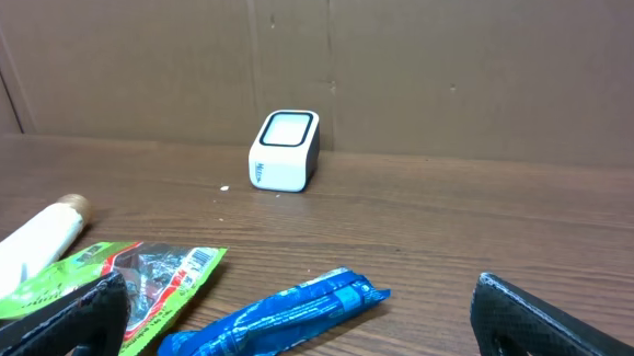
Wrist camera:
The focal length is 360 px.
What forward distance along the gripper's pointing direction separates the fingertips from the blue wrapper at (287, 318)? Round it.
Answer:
Approximately 13cm
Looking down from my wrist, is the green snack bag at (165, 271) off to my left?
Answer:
Yes
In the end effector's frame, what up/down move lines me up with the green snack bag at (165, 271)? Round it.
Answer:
Down by 17cm
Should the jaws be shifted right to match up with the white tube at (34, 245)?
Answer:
No
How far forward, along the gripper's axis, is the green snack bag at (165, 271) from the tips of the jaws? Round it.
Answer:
Approximately 20cm
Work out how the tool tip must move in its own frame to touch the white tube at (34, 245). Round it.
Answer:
Left by 29cm / down by 18cm / forward by 24cm
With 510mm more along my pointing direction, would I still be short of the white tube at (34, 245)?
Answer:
No
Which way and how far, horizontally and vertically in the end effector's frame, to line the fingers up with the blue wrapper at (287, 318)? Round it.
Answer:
Left by 1cm / down by 15cm
